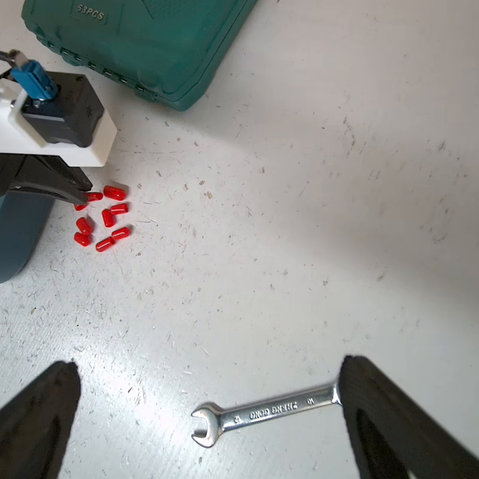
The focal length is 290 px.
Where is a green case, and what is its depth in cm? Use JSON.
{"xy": [139, 24], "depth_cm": 28.7}
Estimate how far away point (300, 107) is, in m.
0.28
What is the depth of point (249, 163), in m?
0.28
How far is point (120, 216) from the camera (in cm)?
30.6
